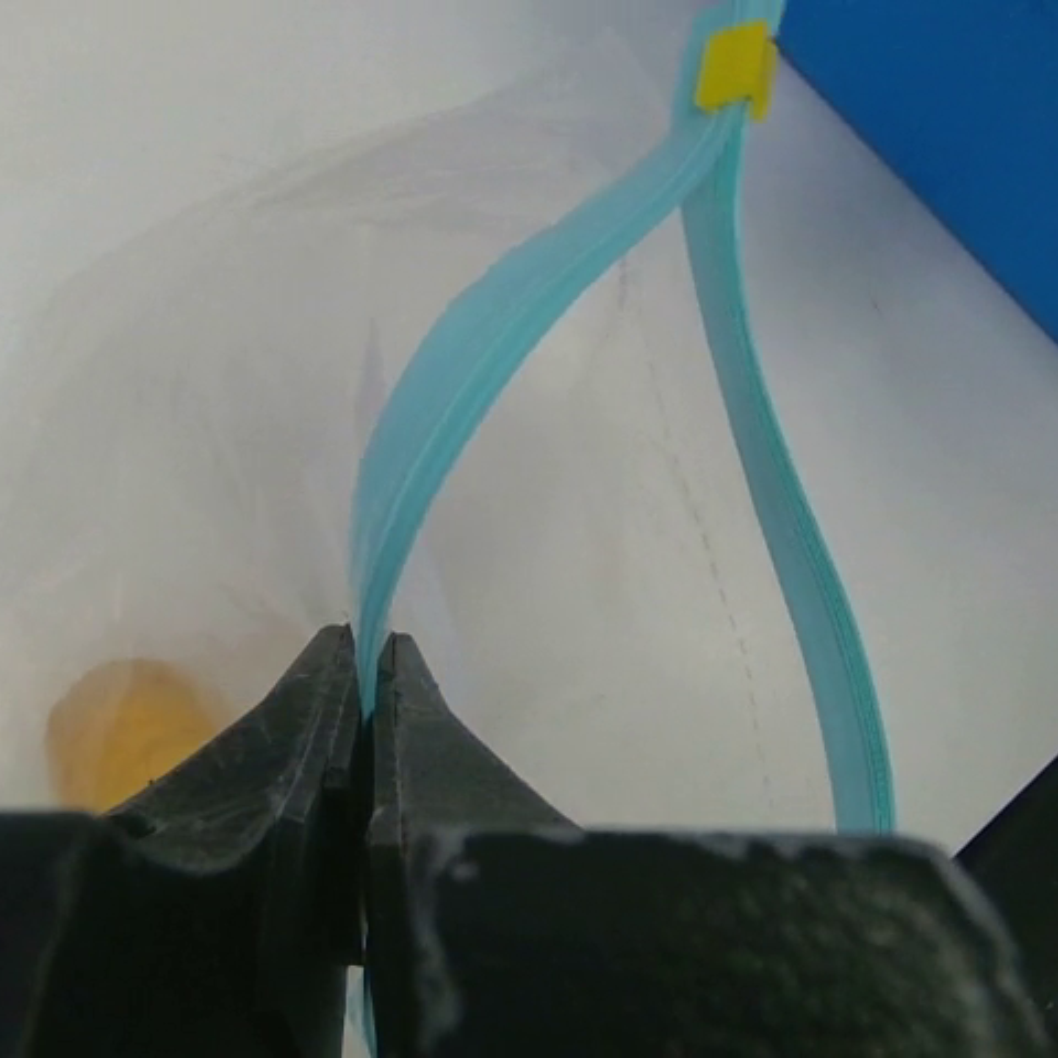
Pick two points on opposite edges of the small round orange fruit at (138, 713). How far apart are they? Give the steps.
Real size ≈ 5.5 cm
Edges: (51, 777), (189, 677)
Size in the image = √((189 - 51)² + (777 - 677)²) = 170 px
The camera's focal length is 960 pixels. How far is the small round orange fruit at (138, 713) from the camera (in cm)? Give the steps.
Depth = focal length · real size / size in the image = 960 · 5.5 / 170 = 31.1 cm
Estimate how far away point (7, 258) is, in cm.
35.4
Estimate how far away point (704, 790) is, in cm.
37.7
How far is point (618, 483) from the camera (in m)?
0.396
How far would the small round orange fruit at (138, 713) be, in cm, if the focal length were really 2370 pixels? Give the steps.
Depth = focal length · real size / size in the image = 2370 · 5.5 / 170 = 76.7 cm
